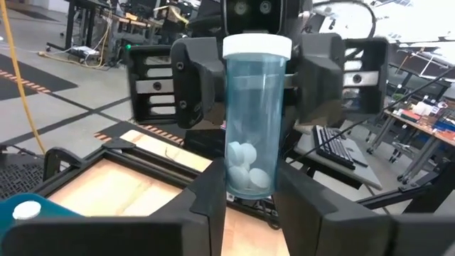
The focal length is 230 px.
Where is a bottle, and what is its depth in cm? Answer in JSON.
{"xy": [257, 52], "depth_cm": 8.1}
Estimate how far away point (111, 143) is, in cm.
57.5
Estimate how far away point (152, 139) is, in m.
0.700
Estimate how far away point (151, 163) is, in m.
0.592
